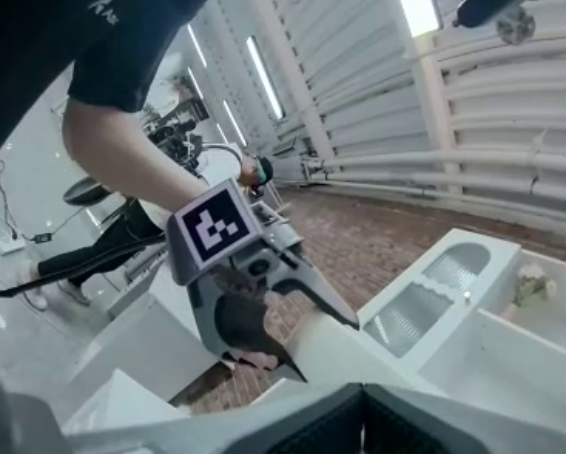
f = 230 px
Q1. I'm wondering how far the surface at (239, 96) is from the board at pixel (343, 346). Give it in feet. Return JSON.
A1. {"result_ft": 21.8}

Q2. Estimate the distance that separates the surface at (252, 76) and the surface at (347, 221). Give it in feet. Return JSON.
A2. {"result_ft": 13.5}

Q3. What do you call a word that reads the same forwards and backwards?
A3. A palindrome

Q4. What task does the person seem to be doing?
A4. Handling white furniture with hand-held grippers

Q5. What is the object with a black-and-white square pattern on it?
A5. It is a hand-held gripper device with a square marker attached.

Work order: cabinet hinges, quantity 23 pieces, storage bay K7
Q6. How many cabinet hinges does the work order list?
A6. The work order lists 23 pieces.

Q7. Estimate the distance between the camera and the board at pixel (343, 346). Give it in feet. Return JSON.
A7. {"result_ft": 0.6}

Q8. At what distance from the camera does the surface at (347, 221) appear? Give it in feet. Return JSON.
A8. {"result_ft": 7.2}

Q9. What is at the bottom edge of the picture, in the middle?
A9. Dark gripper fingers

